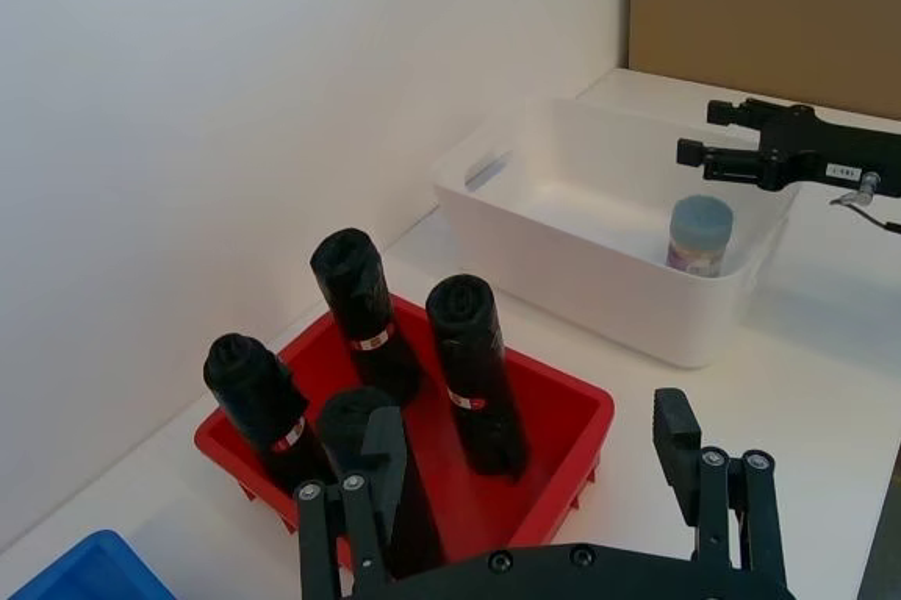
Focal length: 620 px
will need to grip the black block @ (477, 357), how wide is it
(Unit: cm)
3.9
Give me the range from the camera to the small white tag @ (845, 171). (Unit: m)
0.408
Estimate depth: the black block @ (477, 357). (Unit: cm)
36.8
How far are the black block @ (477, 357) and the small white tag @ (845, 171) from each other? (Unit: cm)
27.2
